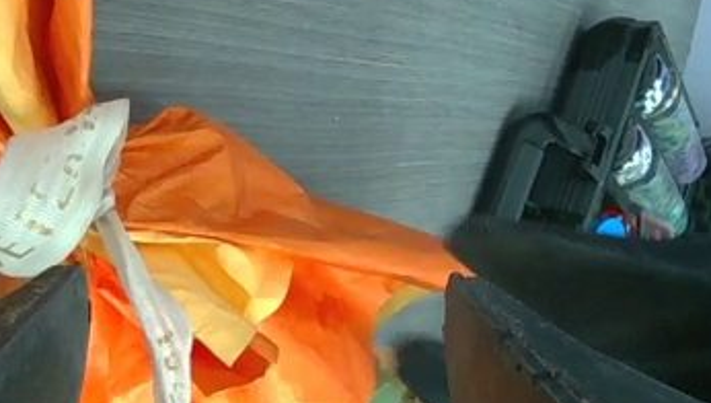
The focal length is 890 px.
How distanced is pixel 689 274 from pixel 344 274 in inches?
5.64

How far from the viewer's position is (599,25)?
0.641m

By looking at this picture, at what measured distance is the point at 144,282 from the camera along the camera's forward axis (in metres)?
0.234

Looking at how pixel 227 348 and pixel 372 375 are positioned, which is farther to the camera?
pixel 372 375

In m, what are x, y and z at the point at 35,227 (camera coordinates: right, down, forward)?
(-0.070, 0.006, 0.188)

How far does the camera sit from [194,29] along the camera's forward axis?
1.085ft

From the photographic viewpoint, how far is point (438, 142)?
1.690 feet

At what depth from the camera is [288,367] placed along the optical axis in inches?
12.35

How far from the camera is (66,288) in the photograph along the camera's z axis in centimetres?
12.9

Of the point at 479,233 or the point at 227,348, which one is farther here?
the point at 227,348

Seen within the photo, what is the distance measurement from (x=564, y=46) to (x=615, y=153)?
85 millimetres

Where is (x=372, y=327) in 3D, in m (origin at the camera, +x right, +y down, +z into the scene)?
(0.006, 0.049, 0.350)

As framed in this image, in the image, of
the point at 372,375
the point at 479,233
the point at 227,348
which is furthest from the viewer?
the point at 372,375

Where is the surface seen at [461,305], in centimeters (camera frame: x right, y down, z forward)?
(1.5, 1.5, 13.3)

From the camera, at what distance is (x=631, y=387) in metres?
0.095

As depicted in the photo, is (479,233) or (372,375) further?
(372,375)

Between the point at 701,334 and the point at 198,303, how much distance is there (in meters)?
0.135

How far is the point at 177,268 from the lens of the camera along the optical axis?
26.0 cm

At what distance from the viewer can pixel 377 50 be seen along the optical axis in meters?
0.438

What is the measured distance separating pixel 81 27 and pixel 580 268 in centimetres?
13.2

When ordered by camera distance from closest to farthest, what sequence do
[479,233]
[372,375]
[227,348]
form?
[479,233] → [227,348] → [372,375]

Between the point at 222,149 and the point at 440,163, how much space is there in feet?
0.843
